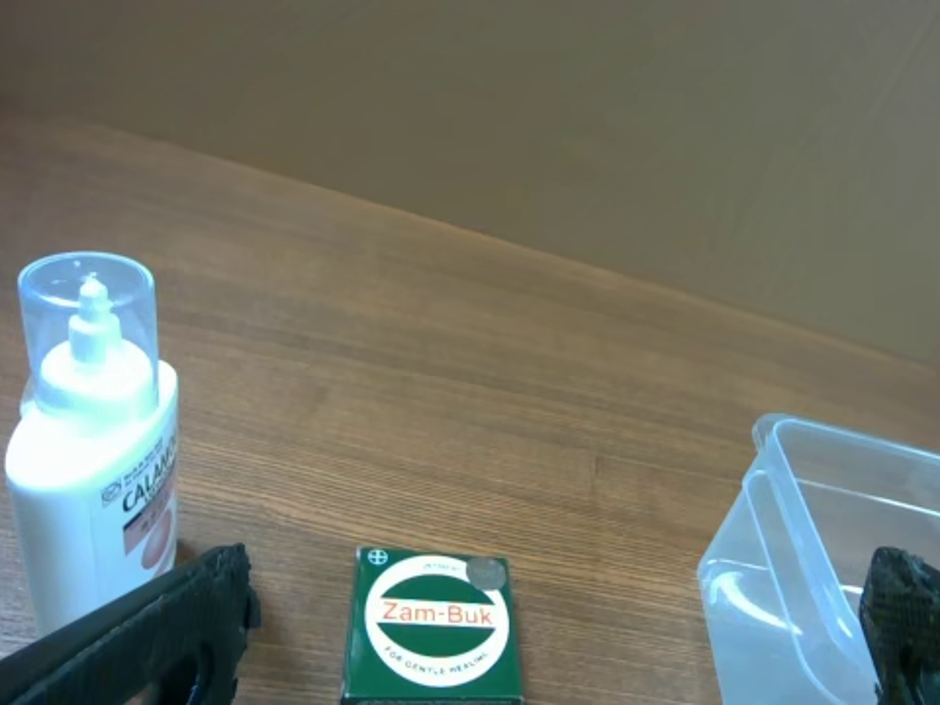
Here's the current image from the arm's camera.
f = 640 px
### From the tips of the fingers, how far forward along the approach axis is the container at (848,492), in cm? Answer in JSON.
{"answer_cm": 18.5}

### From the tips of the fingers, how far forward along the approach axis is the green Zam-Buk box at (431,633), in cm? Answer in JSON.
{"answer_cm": 9.6}

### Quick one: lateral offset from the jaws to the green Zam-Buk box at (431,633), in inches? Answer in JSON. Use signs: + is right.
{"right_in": -1.9}

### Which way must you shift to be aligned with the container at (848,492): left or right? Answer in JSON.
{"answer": "right"}

